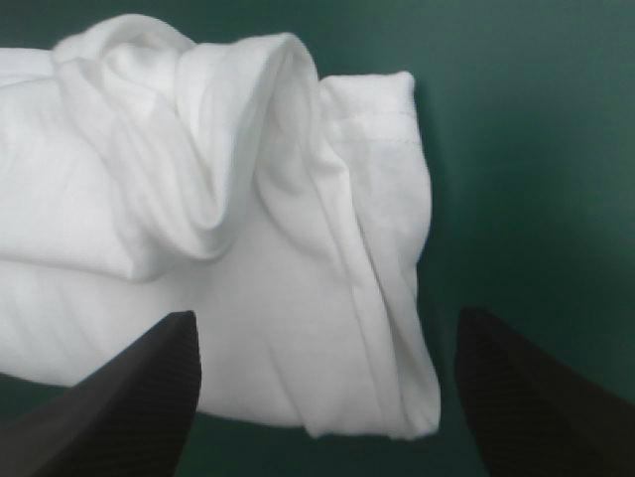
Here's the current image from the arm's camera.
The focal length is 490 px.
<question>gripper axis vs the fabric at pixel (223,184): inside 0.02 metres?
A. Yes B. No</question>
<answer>B.</answer>
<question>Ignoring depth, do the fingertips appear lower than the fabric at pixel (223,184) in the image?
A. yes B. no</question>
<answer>A.</answer>
